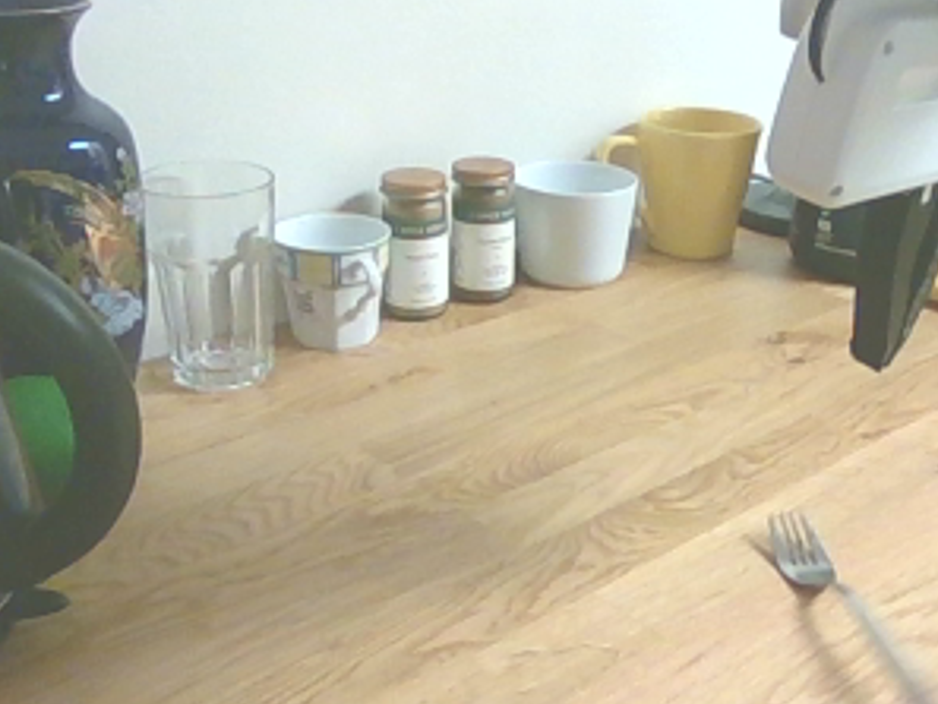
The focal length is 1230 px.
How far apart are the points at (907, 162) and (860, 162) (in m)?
0.033
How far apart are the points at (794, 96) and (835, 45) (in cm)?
2.5
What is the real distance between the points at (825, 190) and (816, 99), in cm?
3.6
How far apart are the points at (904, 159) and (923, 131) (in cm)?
1.4
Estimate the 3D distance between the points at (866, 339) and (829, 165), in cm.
14.2
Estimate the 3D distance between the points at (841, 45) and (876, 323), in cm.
16.3
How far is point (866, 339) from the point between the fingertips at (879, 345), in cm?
1.0
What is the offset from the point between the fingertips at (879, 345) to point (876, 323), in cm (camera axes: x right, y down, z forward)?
-0.5, -1.0, -1.4
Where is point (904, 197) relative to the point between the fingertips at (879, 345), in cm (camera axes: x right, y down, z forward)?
-0.3, -6.3, -6.0
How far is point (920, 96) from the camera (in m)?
0.486
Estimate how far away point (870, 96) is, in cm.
46.3
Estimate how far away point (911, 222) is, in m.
0.540
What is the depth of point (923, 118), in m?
0.495
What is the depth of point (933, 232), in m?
0.556
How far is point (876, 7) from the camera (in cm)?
45.4
